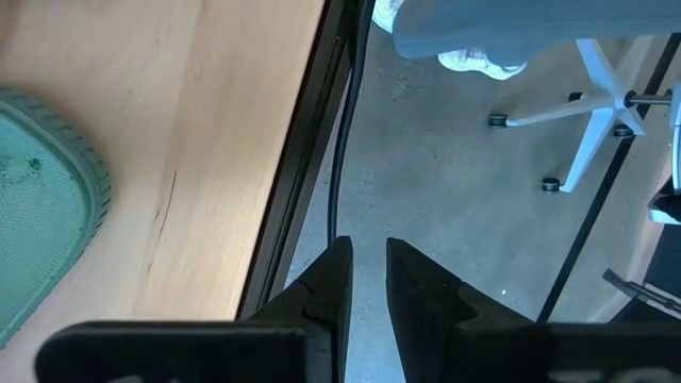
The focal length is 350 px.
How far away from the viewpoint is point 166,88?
154 millimetres

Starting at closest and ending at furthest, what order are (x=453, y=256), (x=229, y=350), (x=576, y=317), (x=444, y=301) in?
(x=229, y=350)
(x=444, y=301)
(x=453, y=256)
(x=576, y=317)

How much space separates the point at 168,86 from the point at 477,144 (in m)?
1.139

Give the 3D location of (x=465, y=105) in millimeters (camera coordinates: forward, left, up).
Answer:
(1104, -394, 285)

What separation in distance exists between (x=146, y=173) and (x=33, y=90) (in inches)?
2.05

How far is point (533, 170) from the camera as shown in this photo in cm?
125.7

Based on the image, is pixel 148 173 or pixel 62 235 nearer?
pixel 62 235

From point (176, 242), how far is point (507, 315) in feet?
0.530

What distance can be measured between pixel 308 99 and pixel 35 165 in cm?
11.4

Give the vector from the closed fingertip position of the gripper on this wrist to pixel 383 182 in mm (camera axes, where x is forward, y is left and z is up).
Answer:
(988, -119, 57)

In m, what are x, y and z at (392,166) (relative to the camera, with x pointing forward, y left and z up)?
(1.090, -0.155, 0.088)

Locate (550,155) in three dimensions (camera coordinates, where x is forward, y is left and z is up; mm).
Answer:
(1261, -765, 142)

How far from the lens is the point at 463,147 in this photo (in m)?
1.143

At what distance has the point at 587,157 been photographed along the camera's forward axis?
1203mm

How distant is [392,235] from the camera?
1.168 m

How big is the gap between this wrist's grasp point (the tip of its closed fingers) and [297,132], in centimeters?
9.3

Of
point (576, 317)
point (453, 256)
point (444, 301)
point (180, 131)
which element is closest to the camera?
point (444, 301)

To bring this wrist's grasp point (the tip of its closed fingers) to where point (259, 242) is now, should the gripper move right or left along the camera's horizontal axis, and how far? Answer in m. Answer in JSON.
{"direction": "left", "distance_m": 0.056}

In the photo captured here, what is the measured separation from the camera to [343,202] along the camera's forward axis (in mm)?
1081

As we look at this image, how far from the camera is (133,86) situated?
5.92 inches

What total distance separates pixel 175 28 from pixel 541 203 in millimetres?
1438

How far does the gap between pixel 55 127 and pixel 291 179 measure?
0.100 m

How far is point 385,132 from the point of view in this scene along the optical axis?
105.1 centimetres

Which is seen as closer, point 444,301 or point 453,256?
point 444,301

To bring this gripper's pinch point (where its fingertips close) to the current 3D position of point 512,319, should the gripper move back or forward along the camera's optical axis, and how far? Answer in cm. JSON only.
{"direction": "back", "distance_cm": 5.1}

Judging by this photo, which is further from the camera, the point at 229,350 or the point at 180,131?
the point at 180,131

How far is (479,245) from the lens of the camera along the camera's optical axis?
4.225 ft
